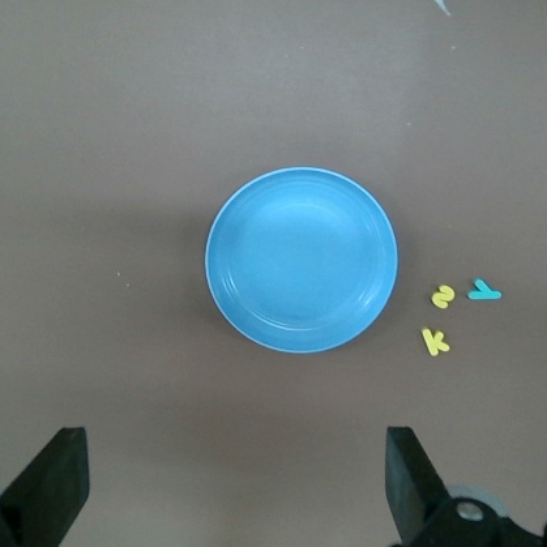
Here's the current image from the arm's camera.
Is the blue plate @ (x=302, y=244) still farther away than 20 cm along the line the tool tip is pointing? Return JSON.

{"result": true}

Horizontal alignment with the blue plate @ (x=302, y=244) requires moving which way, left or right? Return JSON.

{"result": "right"}

